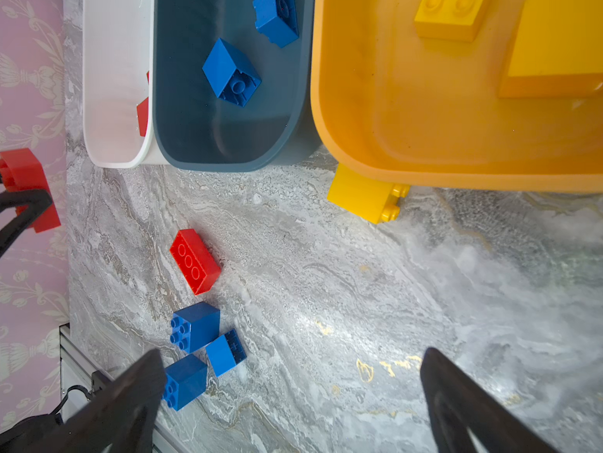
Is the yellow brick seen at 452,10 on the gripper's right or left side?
Right

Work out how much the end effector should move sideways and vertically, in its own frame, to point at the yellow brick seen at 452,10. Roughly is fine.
9 centimeters to the right / 12 centimeters up

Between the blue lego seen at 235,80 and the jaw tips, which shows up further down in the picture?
The jaw tips

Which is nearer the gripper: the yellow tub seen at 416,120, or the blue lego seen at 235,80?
The yellow tub

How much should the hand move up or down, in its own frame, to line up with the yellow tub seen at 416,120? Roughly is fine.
6 centimeters up

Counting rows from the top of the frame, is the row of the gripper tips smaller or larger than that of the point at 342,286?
Larger

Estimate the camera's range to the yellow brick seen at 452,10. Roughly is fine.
About 14 centimeters

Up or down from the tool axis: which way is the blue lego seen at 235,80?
Up

